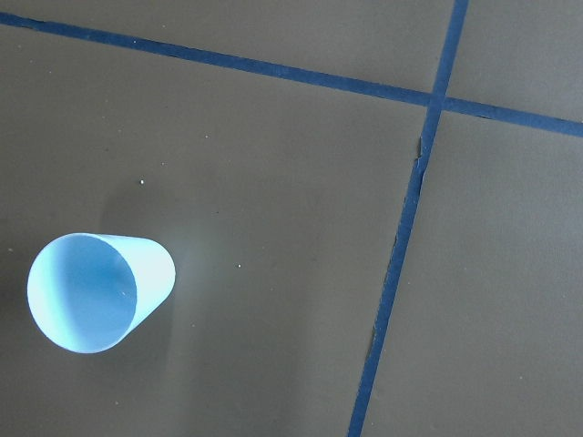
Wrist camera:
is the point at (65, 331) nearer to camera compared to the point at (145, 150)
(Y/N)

Y

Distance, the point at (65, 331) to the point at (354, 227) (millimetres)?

around 215 mm

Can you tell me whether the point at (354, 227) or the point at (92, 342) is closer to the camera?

the point at (92, 342)

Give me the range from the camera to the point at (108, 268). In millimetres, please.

around 340 mm

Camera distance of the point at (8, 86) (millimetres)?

around 357 mm

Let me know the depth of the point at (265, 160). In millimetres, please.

around 331 mm

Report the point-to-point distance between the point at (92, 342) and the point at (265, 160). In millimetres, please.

around 176 mm

